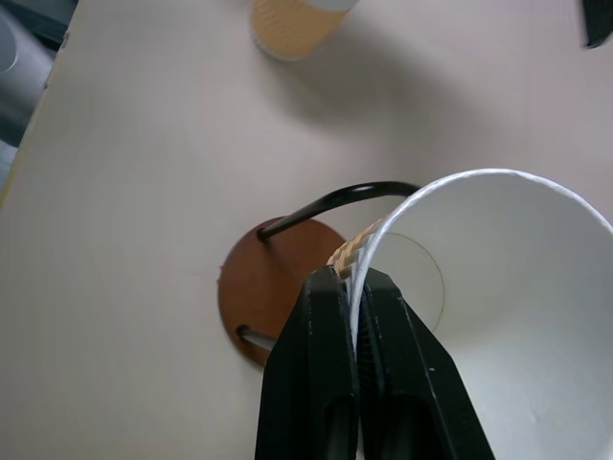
> Along the viewing direction, how far away is the spot at x=250, y=305? Reply in plain English.
Depth: 25.1 cm.
> Along the viewing direction, how far away is the spot at x=351, y=152? Reply in plain English.
Depth: 30.9 cm.
> Along the viewing direction, how far away is the spot at x=364, y=277? Reply in plain English.
Depth: 7.6 cm.
> Along the viewing direction, how far away is the spot at x=241, y=24? Reply in plain English.
Depth: 29.0 cm.
> Along the viewing direction, how far away is the spot at x=250, y=356? Reply in plain English.
Depth: 25.0 cm.
> Along the viewing direction, how far away is the spot at x=217, y=272? Reply in plain English.
Depth: 25.1 cm.
> Please tell me the depth of the spot at x=431, y=298 as seen from the camera. Reply in plain English.
Approximately 14.7 cm.
> What is the true 3D distance from the spot at x=250, y=305 to the spot at x=431, y=298? Reply in plain English.
13.6 cm
